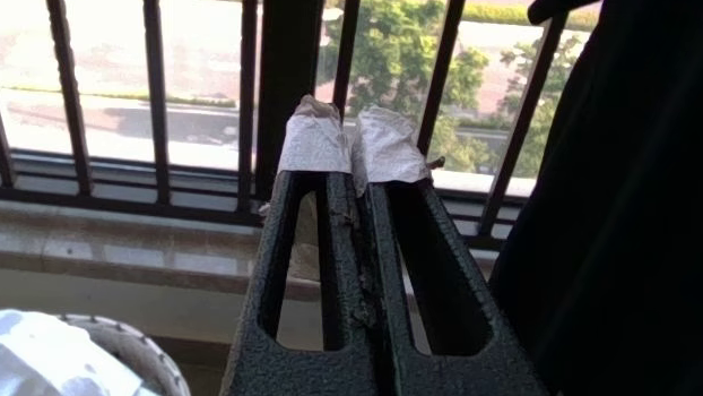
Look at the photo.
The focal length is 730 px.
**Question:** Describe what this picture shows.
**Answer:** A dark two-fingered gripper with white-wrapped tips points toward a barred window, with a basket holding white material at the lower left and dark fabric on the right.

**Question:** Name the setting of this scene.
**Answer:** Indoors, beside a window

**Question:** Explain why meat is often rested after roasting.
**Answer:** Resting lets the juices settle back through the meat, so less runs out when it is carved.

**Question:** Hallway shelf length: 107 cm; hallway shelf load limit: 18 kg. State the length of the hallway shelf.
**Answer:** 107 cm

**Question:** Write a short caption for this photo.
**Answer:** Gripper facing a barred window

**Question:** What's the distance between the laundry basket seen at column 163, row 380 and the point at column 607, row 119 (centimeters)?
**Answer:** 65.8

